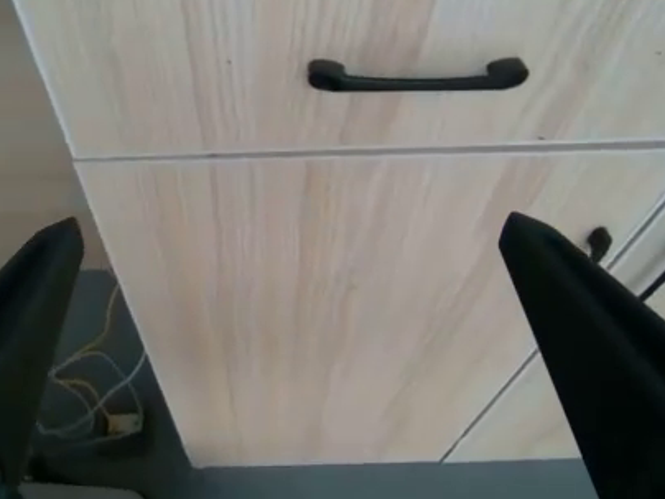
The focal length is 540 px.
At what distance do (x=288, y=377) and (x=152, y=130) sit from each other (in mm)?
460

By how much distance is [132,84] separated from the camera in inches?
12.79

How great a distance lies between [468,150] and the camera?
1.433 feet

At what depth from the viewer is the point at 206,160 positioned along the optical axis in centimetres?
39.5

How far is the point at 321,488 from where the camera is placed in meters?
0.978

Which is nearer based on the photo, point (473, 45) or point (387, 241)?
point (473, 45)

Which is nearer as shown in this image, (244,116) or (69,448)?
(244,116)

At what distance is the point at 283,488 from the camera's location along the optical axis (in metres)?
0.973

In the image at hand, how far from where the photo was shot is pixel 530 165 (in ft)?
1.536

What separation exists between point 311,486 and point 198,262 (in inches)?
24.90

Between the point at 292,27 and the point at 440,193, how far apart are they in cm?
21.7

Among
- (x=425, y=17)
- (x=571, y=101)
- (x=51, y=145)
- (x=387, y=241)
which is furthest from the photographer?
(x=51, y=145)

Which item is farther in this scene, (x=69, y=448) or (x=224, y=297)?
(x=69, y=448)

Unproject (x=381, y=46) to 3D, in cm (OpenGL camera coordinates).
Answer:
(2.8, 12.3, -33.7)

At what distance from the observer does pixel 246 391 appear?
0.744m

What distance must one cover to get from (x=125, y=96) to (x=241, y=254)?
0.696 ft

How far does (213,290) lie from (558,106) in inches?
13.63

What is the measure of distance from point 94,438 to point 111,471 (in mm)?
72

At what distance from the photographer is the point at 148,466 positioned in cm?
97.0

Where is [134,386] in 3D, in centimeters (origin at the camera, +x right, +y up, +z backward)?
(-39.6, -27.5, -104.2)

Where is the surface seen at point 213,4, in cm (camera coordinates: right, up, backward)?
(-6.5, 13.4, -29.1)

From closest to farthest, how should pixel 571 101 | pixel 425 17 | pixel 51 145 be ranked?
pixel 425 17, pixel 571 101, pixel 51 145

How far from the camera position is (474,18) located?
33.4cm
